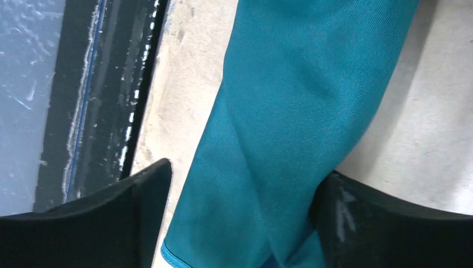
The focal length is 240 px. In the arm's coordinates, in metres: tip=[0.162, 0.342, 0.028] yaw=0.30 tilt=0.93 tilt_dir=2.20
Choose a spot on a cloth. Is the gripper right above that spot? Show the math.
Cloth: at (314, 48)
Going straight down, the gripper lands at: (238, 162)
Error right in the picture ≈ 0.046 m
Error up in the picture ≈ 0.060 m
Picture right, in the arm's axes = (cos(yaw), sin(yaw)) = (cos(0.30), sin(0.30)) = (0.955, 0.296)
Picture up, in the arm's axes = (-sin(yaw), cos(yaw)) = (-0.296, 0.955)
Move = error right × picture right + error up × picture up = 0.046 × (0.955, 0.296) + 0.060 × (-0.296, 0.955) = (0.026, 0.071) m
Goal = tip + move = (0.162, 0.342) + (0.026, 0.071) = (0.188, 0.413) m
Length of the move = √(0.026² + 0.071²) = 0.076 m
Lined up (within 0.02 m)? 0.076 ≥ 0.02, so no
